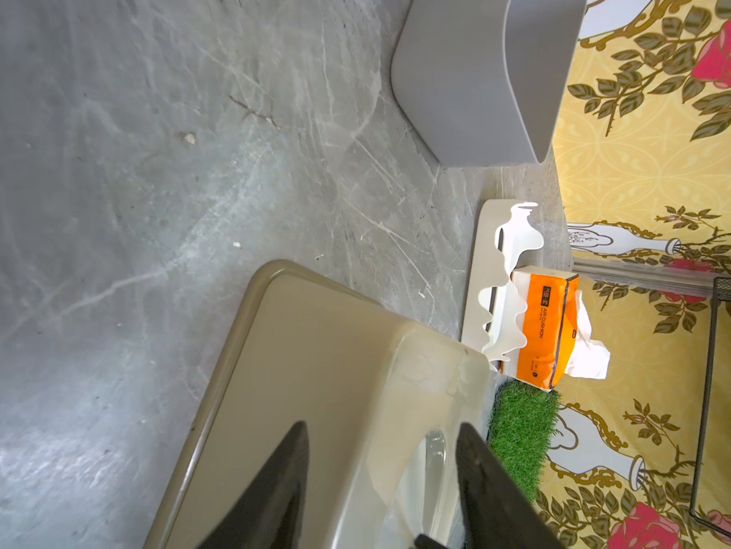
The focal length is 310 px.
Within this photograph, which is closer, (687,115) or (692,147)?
(687,115)

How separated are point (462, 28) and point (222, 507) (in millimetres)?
273

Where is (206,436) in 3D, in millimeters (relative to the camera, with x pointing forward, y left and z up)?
(165, 82, -79)

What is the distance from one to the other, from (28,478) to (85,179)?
0.108 m

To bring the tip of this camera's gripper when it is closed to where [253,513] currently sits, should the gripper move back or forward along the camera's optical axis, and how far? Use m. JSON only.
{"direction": "back", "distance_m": 0.032}

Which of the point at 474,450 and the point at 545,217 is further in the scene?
the point at 545,217

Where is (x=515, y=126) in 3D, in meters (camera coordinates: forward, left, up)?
(0.197, -0.100, 0.092)

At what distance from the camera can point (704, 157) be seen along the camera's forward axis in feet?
1.559

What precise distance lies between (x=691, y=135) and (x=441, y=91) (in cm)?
54.0

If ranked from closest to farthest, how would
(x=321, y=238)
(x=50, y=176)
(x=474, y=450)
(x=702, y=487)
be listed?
1. (x=474, y=450)
2. (x=50, y=176)
3. (x=321, y=238)
4. (x=702, y=487)

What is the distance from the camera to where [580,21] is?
0.847 feet

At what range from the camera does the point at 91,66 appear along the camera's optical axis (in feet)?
0.384

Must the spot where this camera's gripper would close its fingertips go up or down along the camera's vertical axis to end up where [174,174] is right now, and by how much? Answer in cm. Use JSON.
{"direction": "up", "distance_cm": 9.1}

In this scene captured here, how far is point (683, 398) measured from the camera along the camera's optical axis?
0.640 metres

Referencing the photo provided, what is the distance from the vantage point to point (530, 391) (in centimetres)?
55.6

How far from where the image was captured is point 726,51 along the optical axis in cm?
35.9

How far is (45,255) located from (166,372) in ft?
0.211

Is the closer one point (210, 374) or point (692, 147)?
point (210, 374)

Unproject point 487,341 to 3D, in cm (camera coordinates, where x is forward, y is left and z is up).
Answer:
(35.2, -14.2, -7.2)

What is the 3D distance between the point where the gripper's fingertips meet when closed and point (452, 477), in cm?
10.8

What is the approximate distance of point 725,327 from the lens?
64.2 cm

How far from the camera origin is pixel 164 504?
0.158 metres

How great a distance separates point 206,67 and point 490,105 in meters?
0.162

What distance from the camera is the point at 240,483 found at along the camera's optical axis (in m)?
0.145

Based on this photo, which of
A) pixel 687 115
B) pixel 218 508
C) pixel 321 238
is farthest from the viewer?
pixel 687 115

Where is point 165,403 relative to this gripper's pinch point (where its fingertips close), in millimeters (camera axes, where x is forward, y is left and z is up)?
(56, 100, -10)

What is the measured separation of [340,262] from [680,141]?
620mm
